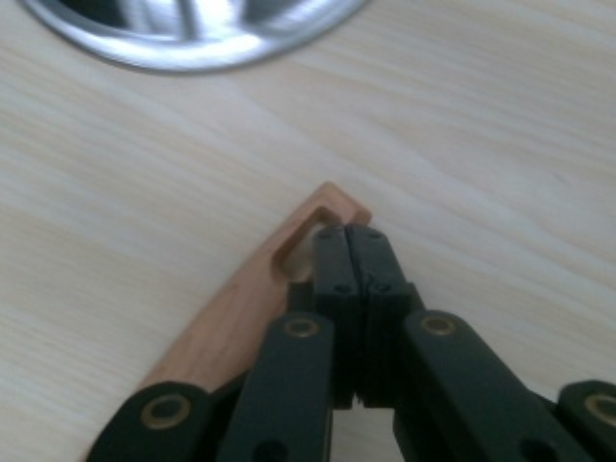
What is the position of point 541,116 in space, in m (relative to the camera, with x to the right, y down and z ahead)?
(0.068, -0.033, 0.121)

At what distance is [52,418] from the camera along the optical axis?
13.7cm

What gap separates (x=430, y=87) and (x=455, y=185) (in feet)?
0.099

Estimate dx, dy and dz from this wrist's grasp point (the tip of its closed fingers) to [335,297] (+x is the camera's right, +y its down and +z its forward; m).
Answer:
(-0.003, 0.006, -0.034)

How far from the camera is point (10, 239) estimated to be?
137 mm

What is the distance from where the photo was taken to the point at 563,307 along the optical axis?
0.120 metres

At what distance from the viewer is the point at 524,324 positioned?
121 millimetres

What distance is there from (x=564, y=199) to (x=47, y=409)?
0.175 meters

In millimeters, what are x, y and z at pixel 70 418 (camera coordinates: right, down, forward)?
(-78, 62, 136)

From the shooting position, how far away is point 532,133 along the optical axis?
121mm

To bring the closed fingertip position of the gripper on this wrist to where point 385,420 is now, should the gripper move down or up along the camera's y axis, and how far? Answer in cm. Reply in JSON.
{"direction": "down", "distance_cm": 4.8}

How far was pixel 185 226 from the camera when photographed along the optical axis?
131 millimetres

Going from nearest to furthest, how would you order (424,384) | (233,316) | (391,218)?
(424,384) < (233,316) < (391,218)

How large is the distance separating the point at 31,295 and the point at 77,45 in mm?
83

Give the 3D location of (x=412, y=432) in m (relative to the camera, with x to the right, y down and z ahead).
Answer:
(0.018, 0.034, 0.070)

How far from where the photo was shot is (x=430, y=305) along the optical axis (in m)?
0.124

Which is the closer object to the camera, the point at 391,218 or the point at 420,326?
the point at 420,326

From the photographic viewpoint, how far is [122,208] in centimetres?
13.3

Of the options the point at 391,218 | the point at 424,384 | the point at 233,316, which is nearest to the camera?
the point at 424,384

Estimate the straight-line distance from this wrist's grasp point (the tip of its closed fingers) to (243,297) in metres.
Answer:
0.028

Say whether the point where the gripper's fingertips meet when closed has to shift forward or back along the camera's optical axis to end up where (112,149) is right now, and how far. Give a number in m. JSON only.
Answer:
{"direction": "forward", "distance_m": 0.021}

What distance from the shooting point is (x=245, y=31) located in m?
0.129

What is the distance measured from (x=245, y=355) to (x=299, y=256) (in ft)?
0.093

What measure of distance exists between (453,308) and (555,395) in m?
0.038

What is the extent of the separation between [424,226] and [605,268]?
0.052 metres

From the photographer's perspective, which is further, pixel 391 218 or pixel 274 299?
pixel 391 218
